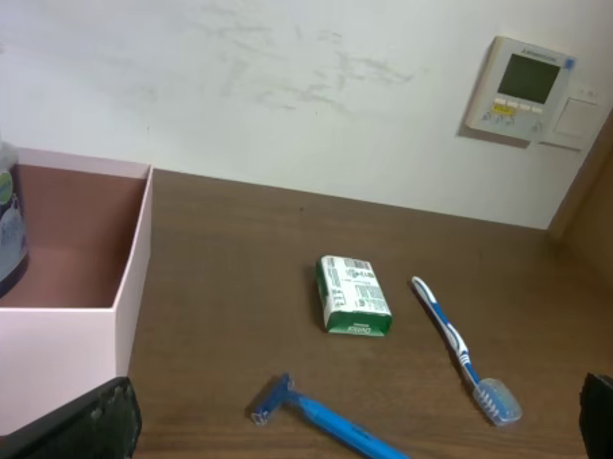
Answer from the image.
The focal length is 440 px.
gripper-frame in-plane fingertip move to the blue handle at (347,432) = left 0.1 centimeters and down 15.9 centimeters
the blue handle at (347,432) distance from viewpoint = 28.4 centimeters
